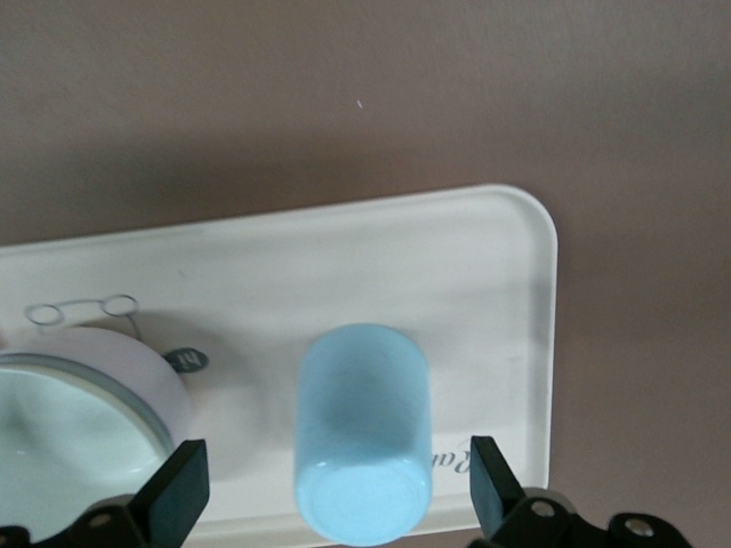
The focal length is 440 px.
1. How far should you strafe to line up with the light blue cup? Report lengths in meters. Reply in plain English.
I need to move sideways to line up with the light blue cup, and the move is 0.008 metres to the right.
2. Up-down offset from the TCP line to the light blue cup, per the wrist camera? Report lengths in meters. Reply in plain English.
Measured in the wrist cam image, the light blue cup's vertical distance from the end effector's aim line is 0.004 metres up.
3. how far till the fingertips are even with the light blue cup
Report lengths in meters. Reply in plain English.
The approach depth from the fingertips to the light blue cup is about 0.018 metres.
